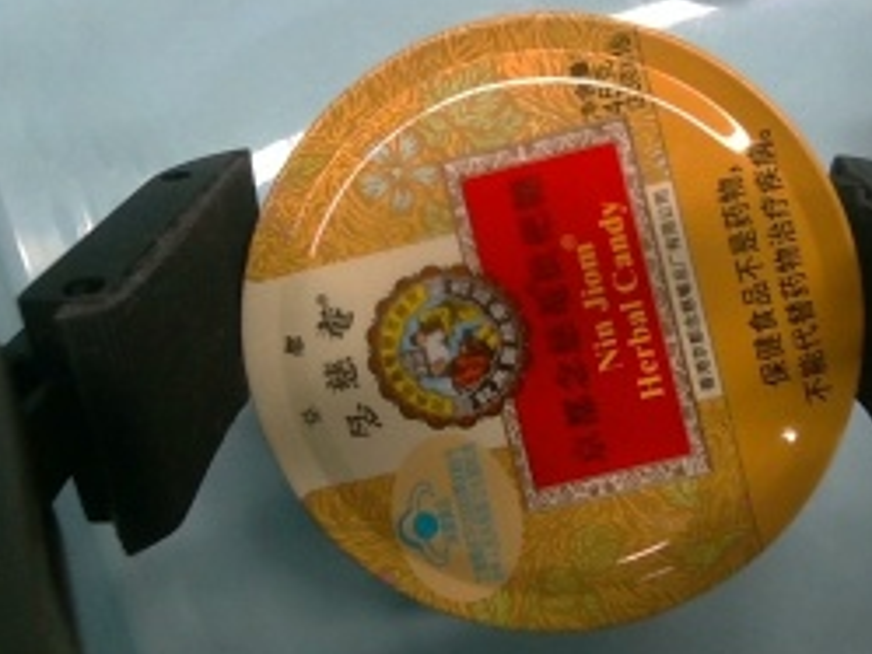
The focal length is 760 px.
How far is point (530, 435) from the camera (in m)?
0.075
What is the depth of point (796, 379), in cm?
7.3
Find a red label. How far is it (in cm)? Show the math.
Position in the image: (555, 232)
Endpoints: (539, 163), (612, 472)
Apparent span = sqrt((612 - 539)^2 + (472 - 163)^2) = 318 px
Physical span: about 3.1 cm
Depth = focal length * physical span / apparent span = 760 * 3.1 / 318 = 7.4 cm
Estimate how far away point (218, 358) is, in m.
0.074
